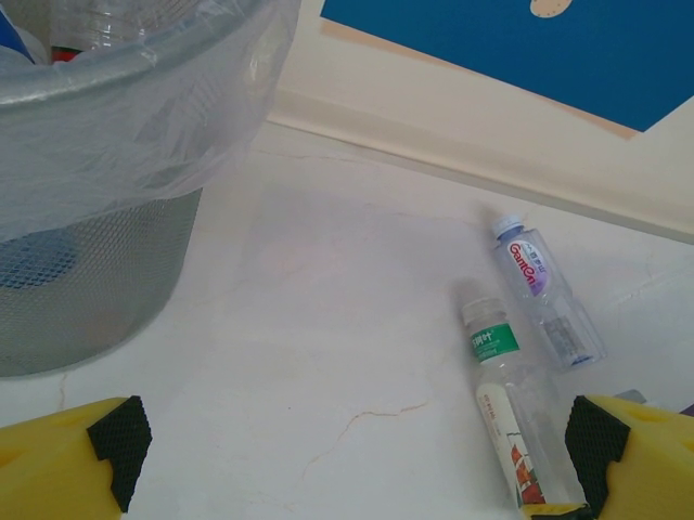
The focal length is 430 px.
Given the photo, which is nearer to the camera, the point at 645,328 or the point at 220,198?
the point at 220,198

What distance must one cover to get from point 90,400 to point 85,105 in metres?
0.272

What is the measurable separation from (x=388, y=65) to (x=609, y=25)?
21.0cm

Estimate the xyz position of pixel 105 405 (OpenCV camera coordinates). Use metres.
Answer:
(-0.049, 0.030, 0.085)

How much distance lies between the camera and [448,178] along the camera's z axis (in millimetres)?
549

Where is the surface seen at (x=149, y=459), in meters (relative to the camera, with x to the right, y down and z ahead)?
(-0.140, 0.141, 0.297)

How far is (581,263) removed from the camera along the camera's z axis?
0.564m

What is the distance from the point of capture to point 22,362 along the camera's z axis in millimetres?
269

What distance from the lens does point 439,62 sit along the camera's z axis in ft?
1.417

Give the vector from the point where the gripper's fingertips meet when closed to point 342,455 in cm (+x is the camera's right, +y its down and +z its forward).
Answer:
(-0.6, 12.5, 25.2)

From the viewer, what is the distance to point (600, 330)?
1.704 feet

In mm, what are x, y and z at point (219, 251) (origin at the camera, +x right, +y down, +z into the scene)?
(-116, -7, 387)

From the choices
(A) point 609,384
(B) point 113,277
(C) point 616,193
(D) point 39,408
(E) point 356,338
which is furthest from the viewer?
(C) point 616,193

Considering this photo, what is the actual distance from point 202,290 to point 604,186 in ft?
1.864

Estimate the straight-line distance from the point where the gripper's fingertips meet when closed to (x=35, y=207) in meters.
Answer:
0.108

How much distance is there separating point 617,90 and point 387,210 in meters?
0.283

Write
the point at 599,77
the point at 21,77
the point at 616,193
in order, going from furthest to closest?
the point at 616,193
the point at 599,77
the point at 21,77

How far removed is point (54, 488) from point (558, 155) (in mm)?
608

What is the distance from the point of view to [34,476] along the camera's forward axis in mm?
63

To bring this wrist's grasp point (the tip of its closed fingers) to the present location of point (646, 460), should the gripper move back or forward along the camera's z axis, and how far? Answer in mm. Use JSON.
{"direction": "back", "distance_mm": 24}

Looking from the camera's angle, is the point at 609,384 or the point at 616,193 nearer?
the point at 609,384

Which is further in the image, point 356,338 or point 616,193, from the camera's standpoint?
point 616,193

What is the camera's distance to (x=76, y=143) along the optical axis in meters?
0.108

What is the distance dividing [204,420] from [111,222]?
8.12 inches

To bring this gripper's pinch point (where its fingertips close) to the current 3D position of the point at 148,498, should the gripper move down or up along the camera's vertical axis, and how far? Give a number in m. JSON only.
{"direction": "down", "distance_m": 0.128}

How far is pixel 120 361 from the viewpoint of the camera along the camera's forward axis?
0.319m

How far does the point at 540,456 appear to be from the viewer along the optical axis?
37.5 cm
